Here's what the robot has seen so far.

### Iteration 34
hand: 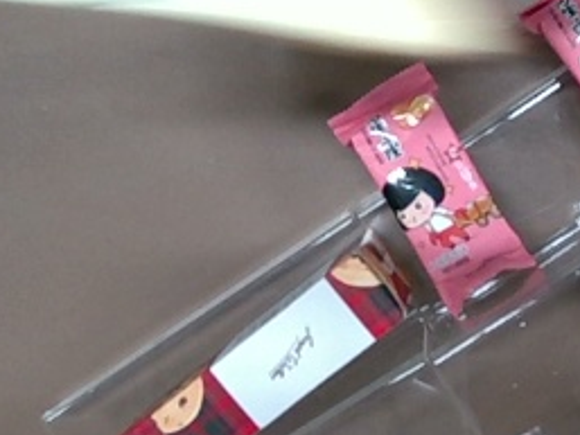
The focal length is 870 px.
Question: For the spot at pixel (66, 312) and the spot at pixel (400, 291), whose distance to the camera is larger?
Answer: spot at pixel (66, 312)

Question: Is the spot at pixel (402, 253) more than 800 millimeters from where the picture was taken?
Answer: nope


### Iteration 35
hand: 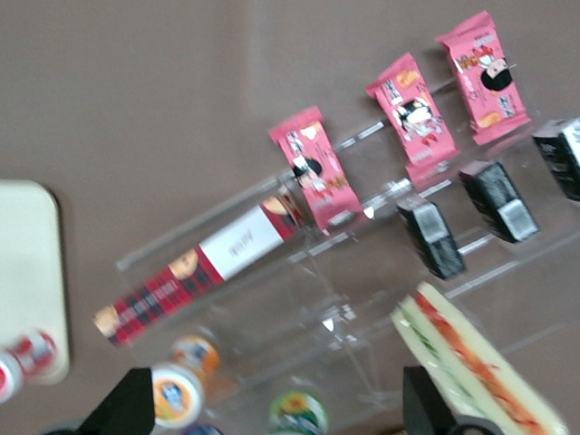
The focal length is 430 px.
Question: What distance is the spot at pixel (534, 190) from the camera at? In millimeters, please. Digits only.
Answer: 482

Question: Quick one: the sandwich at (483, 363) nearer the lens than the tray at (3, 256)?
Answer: yep

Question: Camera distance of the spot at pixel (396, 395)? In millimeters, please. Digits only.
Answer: 547


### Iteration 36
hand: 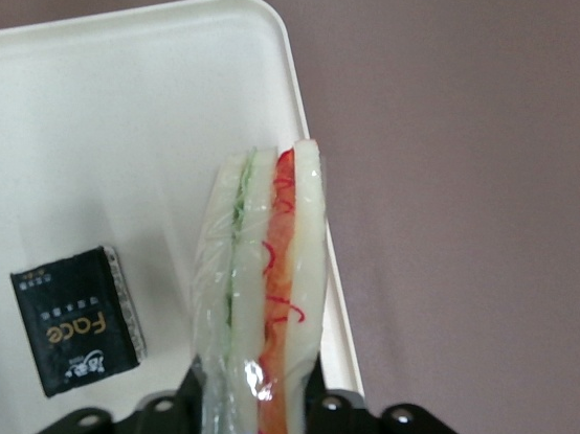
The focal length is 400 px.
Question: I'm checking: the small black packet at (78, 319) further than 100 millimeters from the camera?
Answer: yep

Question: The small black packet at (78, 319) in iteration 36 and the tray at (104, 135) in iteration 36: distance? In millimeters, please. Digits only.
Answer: 117

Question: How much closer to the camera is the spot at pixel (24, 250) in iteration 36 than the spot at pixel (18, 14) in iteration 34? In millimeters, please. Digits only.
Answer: 300

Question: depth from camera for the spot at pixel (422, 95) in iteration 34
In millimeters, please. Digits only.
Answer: 443

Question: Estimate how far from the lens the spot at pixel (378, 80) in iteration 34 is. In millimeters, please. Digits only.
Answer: 511

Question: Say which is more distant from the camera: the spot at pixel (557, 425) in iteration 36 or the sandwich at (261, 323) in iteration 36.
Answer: spot at pixel (557, 425) in iteration 36

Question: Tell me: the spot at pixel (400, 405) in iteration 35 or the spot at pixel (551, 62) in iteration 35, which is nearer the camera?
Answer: spot at pixel (551, 62) in iteration 35

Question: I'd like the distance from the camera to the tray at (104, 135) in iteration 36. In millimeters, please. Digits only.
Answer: 260

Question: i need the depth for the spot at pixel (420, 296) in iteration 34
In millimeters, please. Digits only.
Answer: 502

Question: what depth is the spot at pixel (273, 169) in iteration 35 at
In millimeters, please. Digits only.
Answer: 526

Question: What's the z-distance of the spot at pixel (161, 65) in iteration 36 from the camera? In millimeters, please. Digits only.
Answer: 268

